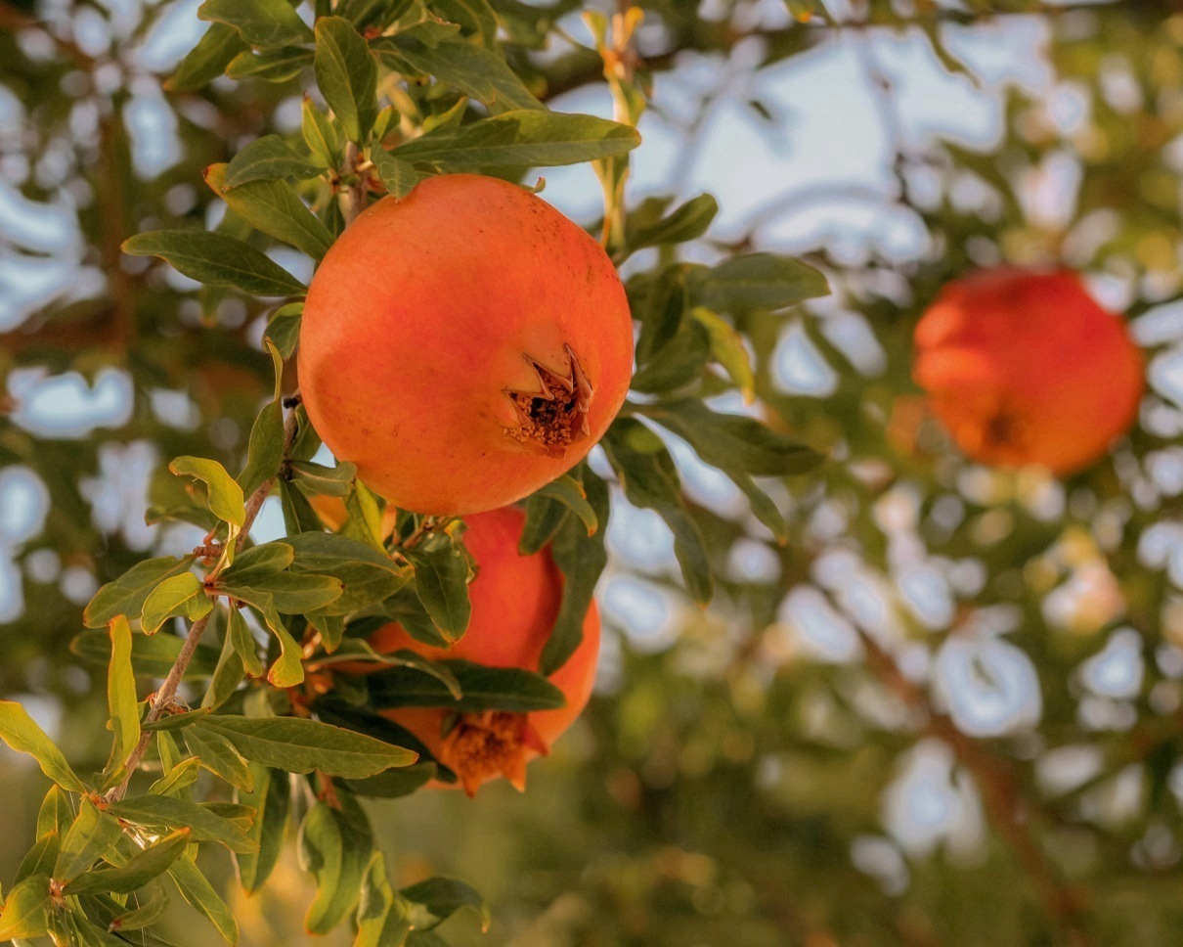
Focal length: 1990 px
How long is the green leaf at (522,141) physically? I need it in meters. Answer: 0.063 m.
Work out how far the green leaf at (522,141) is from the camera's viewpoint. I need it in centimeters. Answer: 51.9 cm.
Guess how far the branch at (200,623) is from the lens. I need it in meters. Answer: 0.488 m.
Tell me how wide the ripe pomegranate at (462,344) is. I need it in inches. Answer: 3.2 in.
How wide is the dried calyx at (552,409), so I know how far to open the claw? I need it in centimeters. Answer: 2.1 cm.
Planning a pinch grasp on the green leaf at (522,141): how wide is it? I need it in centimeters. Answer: 1.4 cm.
